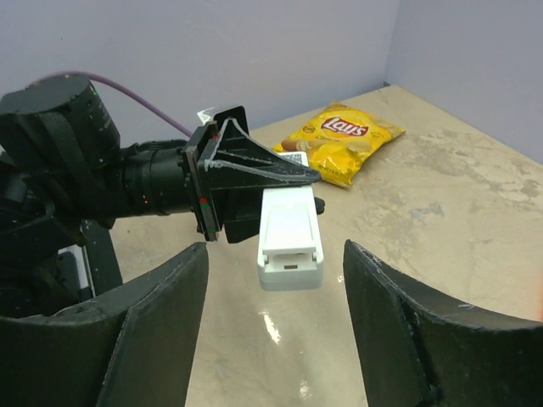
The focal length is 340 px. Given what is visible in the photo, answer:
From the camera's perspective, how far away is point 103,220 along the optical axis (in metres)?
0.299

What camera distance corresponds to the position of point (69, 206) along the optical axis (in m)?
0.272

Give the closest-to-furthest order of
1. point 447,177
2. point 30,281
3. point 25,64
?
point 30,281 → point 25,64 → point 447,177

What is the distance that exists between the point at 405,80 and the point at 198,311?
80.7cm

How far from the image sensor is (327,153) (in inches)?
21.86

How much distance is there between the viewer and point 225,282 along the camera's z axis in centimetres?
43.6

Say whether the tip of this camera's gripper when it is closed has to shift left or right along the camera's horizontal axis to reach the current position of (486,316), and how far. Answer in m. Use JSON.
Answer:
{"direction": "right", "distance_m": 0.044}

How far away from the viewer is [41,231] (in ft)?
0.853

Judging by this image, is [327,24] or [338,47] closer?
[327,24]

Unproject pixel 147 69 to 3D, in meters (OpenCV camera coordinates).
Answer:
(-0.217, -0.229, 0.547)

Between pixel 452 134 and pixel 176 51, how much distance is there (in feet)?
1.762

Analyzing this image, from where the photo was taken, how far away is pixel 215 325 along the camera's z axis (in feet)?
1.297

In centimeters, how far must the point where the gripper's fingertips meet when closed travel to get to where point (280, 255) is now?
2.8

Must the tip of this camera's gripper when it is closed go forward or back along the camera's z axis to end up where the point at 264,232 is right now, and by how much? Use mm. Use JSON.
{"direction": "forward", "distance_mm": 39}

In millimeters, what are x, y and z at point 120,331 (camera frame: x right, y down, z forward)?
(-32, 25, 67)

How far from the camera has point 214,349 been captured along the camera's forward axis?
375mm

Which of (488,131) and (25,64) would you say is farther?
(488,131)

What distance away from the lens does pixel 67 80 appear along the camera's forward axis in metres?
0.237

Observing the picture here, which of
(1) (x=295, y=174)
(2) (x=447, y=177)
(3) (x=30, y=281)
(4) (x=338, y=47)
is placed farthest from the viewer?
(4) (x=338, y=47)

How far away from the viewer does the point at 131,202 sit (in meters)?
0.273

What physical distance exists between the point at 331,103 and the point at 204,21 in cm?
29.1

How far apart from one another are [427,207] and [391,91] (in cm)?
38.0

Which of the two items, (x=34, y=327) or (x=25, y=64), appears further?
(x=25, y=64)

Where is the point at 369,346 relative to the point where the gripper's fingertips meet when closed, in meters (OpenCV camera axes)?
(0.031, 0.026, -0.042)

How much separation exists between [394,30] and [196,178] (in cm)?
72.1

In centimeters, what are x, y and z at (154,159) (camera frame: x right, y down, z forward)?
(-10.0, -3.9, 26.9)

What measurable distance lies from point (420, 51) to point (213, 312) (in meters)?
0.684
